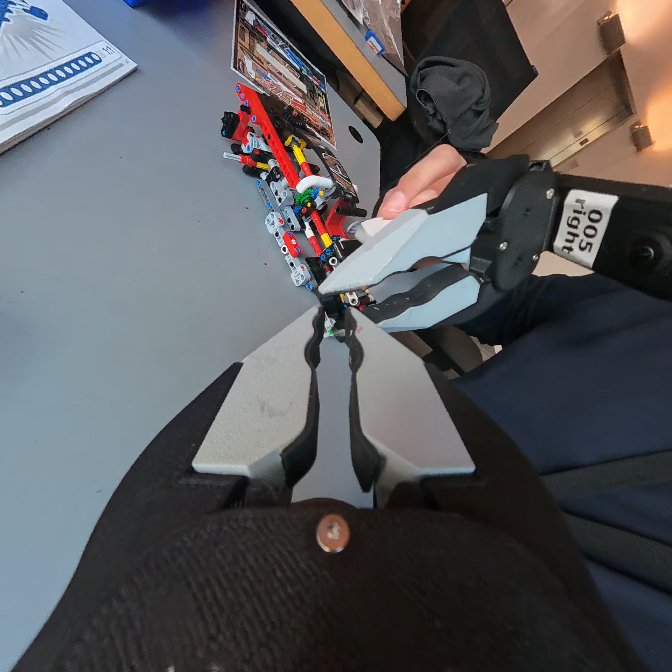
Q: Which is closer: pixel column 646, row 200, the counter at column 127, row 254?
A: pixel column 646, row 200
Q: Give me the range from the camera to pixel column 180, row 326. In inches, please. No need to be exact. Digits only.
A: 7
Q: between pixel column 61, row 289 and pixel column 493, row 477 which is further from camera
A: pixel column 61, row 289
Q: What's the z-distance of pixel column 299, row 264 from the camera, in inches? No need to be exact. Digits only.
A: 10
